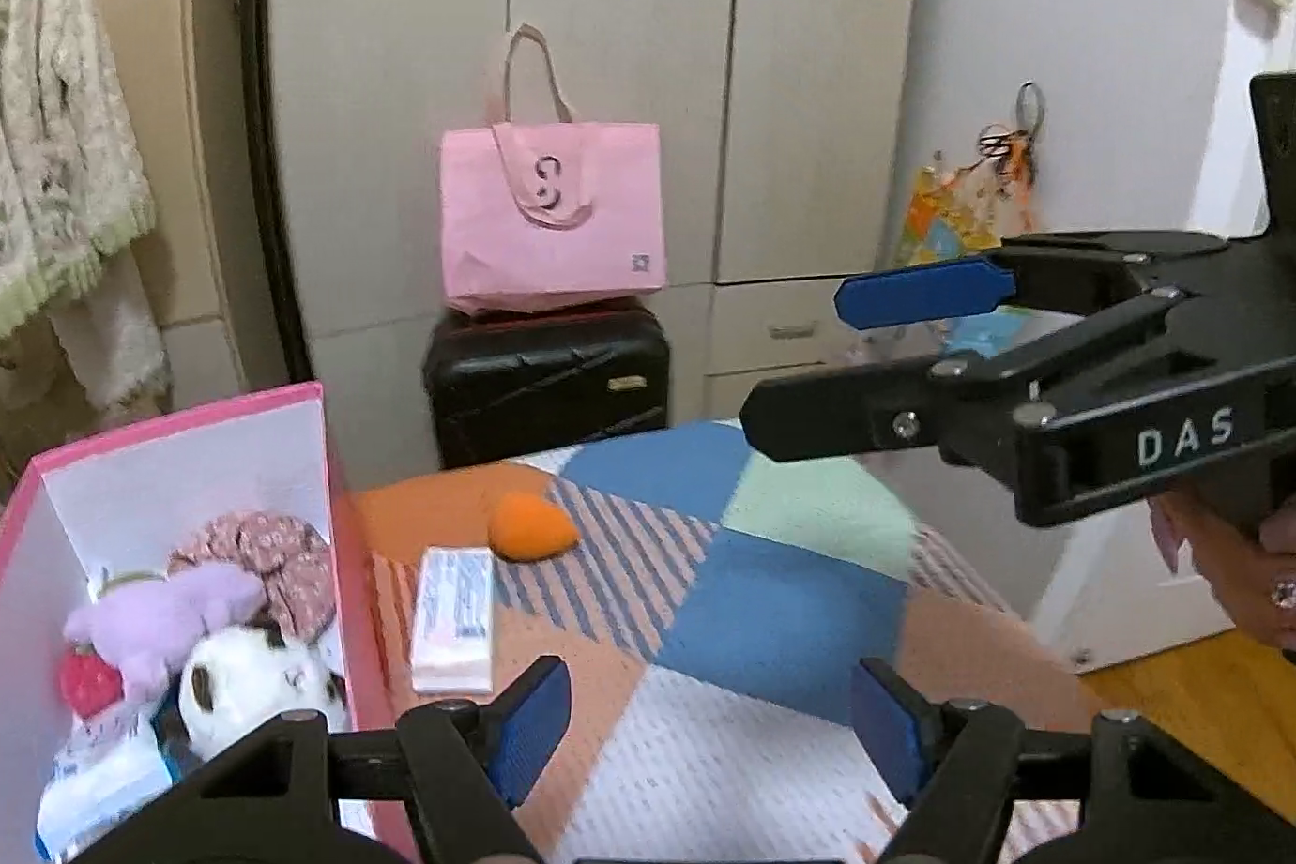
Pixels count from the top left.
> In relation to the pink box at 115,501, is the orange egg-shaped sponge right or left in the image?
right
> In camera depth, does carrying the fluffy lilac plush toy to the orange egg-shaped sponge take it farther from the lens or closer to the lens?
farther
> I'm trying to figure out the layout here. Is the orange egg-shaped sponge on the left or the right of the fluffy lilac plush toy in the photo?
right
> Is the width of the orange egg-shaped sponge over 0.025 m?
yes
